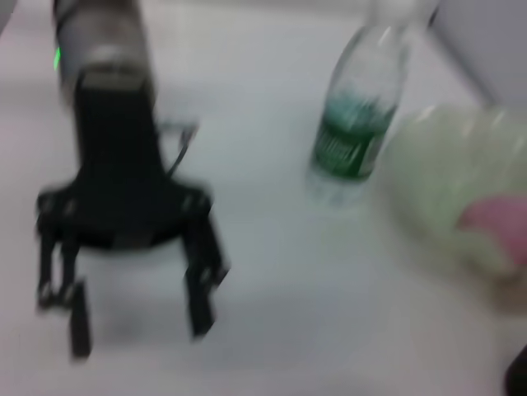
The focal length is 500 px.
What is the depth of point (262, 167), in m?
0.490
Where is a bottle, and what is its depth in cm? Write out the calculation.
Position in the image: (368, 78)
Edge pixels: (328, 90), (395, 112)
Size in pixels = √((395 − 328)² + (112 − 90)²) = 71 px
True size ≈ 5.7 cm
Depth = focal length × true size ÷ size in pixels = 500 × 5.7 ÷ 71 = 40.1 cm
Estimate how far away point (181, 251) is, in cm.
39.2
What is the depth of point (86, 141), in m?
0.291
